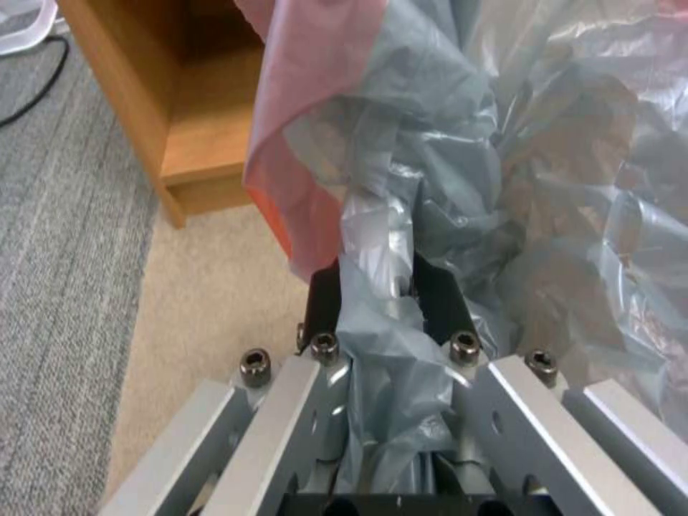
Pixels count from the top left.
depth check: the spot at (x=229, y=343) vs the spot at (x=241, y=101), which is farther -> spot at (x=241, y=101)
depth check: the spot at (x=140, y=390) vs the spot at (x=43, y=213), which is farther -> spot at (x=43, y=213)
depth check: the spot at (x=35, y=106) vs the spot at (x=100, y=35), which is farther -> spot at (x=35, y=106)
